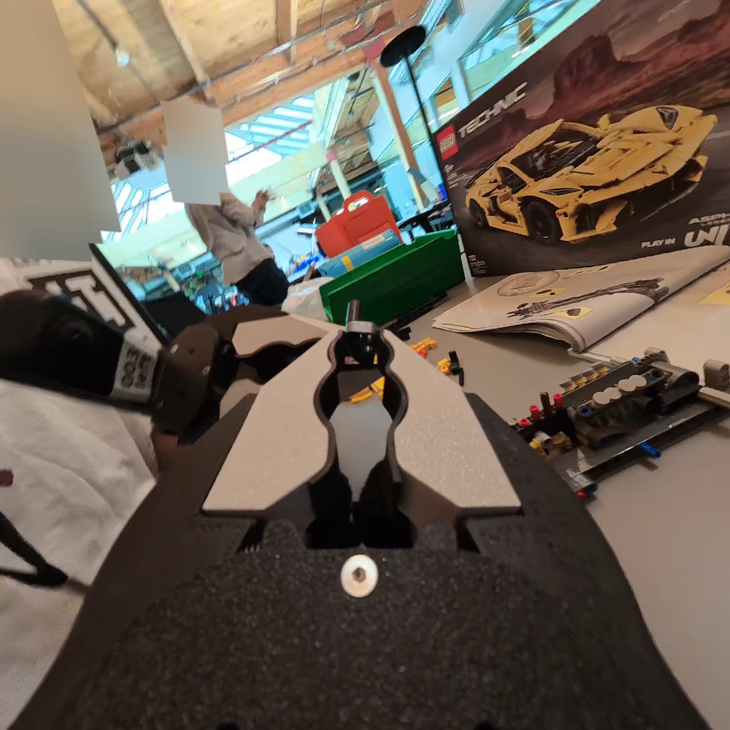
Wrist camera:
Q1. What's the front-to-back distance from the point at (263,316) to the point at (372,498), relative to the camera? Round it.
A1. Subtracting the depth of the point at (263,316) from that of the point at (372,498) gives 5 cm.

Q2. What's the front-to-back distance from the point at (661,596) to the point at (605,330), relative to the camera? Round it.
A2. Subtracting the depth of the point at (661,596) from that of the point at (605,330) gives 14 cm.

Q3. What's the front-to-back distance from the point at (503,535) to the point at (462,254), relative to the camera? Round it.
A3. Subtracting the depth of the point at (503,535) from that of the point at (462,254) gives 73 cm.

Q4. Compute the depth of the point at (168,46) in camera coordinates. Round it.
A4. From the viewpoint of this photo, the point at (168,46) is 334 cm away.

Q5. Between the point at (372,498) and the point at (503,535), how far is it? Round it.
A5. Between the point at (503,535) and the point at (372,498), the distance is 19 cm.

